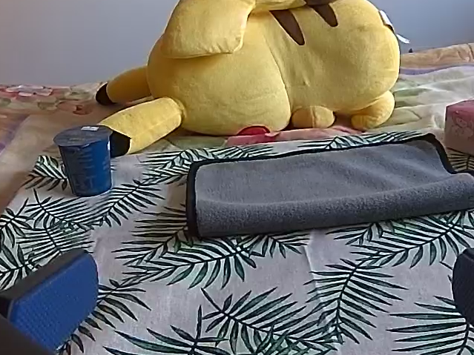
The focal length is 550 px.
Q1. Seen in the photo, is the small blue cup positioned left or right of the yellow plush toy?
A1. left

Q2. In terms of the image's left and right, which way does the grey towel @ x=334, y=187 go to reach the palm-leaf cloth @ x=259, y=324?
A2. left

Q3. does moving the grey towel @ x=334, y=187 to the palm-leaf cloth @ x=259, y=324 mean bringing it closer to the camera or farther from the camera?
A3. closer

Q4. With respect to the picture, does the yellow plush toy head down or up to reach the palm-leaf cloth @ x=259, y=324?
A4. down

Q5. Imagine the robot picked up the yellow plush toy and placed it at the palm-leaf cloth @ x=259, y=324. Would it have moved the object closer to the camera or farther from the camera?
A5. closer

Q6. In the wrist camera image, which vertical direction is the yellow plush toy from the grey towel @ x=334, y=187? Reply with down or up.
A6. up

Q7. Considering only the image's vertical axis, to reach the palm-leaf cloth @ x=259, y=324, which way does the small blue cup need to move?
A7. down

